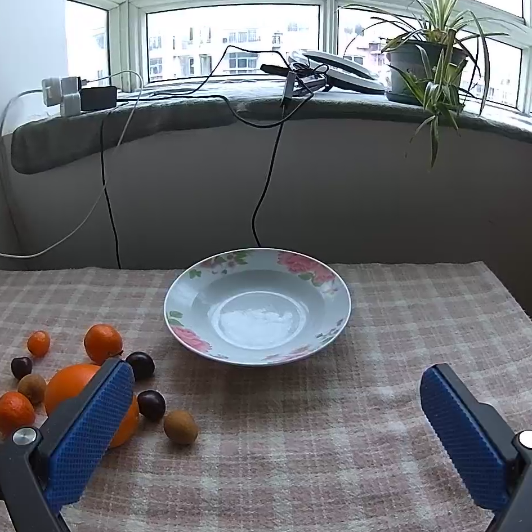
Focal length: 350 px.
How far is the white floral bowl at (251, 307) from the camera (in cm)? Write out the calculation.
Physical size ≈ 17.8 cm
Edges: (164, 307), (351, 307)
Apparent size = 351 - 164 = 187 px
Depth = focal length × physical size / apparent size = 350 × 17.8 / 187 = 33.3 cm
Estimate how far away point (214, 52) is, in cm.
108.2
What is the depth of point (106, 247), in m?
0.552
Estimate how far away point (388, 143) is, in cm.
48.7
